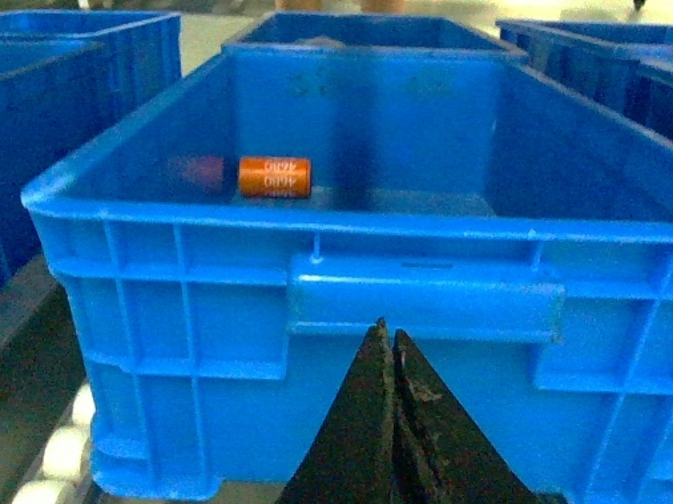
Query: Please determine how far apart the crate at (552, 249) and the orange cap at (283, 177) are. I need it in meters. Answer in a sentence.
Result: The Euclidean distance from the crate at (552, 249) to the orange cap at (283, 177) measures 0.379 m.
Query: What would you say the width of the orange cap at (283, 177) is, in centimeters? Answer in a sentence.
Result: The orange cap at (283, 177) measures 4.2 cm across.
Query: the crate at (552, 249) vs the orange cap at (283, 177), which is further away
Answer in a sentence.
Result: Of the crate at (552, 249) and the orange cap at (283, 177), the one sitting further away is the orange cap.
